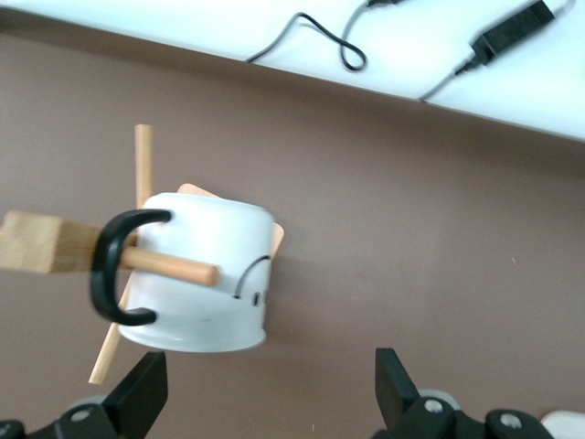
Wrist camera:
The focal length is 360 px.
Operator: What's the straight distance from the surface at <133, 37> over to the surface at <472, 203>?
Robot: Approximately 55.9 centimeters.
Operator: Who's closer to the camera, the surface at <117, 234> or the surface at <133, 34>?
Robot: The surface at <117, 234>.
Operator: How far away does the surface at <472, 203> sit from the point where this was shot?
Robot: Approximately 50.0 centimeters.
